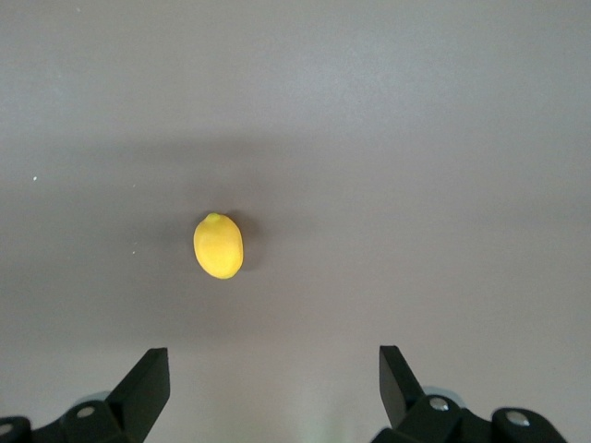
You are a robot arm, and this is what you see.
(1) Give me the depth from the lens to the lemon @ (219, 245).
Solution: 0.454 m
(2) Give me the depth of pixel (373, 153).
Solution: 0.472 m
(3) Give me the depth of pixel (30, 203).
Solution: 0.486 m
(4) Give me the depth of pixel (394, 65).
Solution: 0.439 m
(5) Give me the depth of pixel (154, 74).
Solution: 0.439 m
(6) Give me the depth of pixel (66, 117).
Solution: 0.453 m
